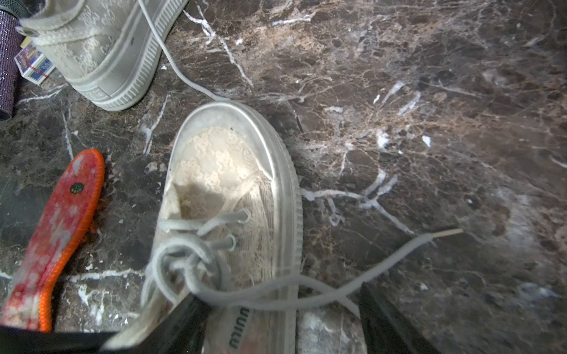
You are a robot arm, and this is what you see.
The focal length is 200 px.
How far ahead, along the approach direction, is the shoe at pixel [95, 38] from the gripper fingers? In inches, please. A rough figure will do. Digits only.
6
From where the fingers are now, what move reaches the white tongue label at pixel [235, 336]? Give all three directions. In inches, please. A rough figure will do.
1 left, then 1 down, then 0 back
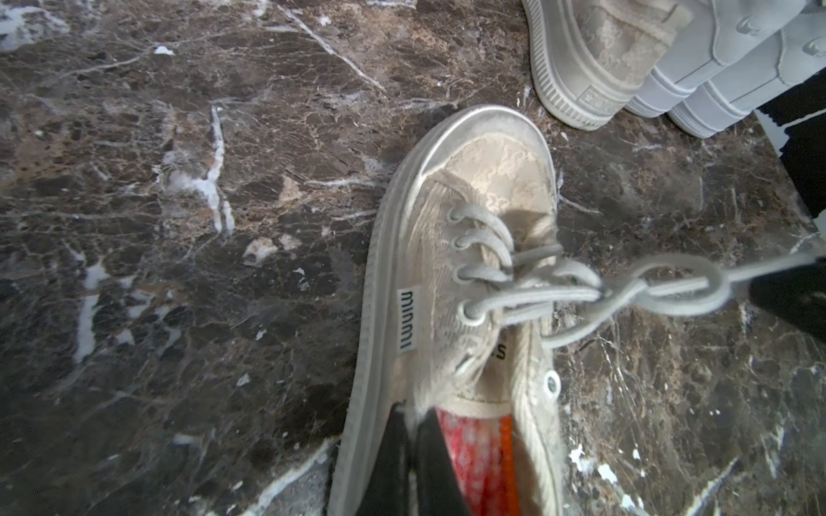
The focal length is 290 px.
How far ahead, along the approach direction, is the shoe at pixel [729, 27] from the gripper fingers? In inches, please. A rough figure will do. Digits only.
8
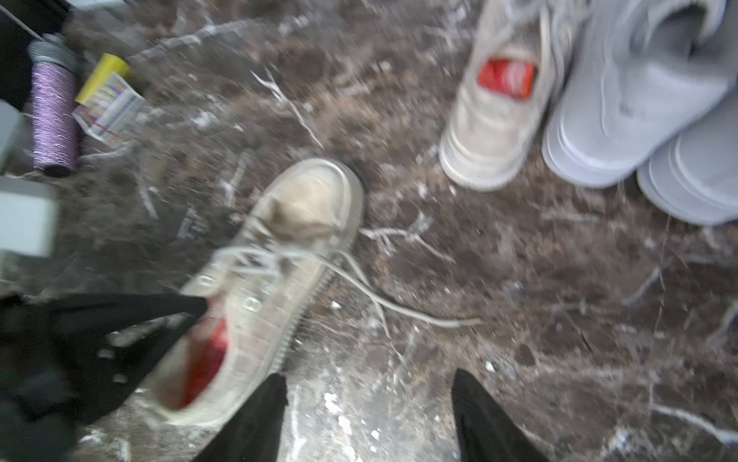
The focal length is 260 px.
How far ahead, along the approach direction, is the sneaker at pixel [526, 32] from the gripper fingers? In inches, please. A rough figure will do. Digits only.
7
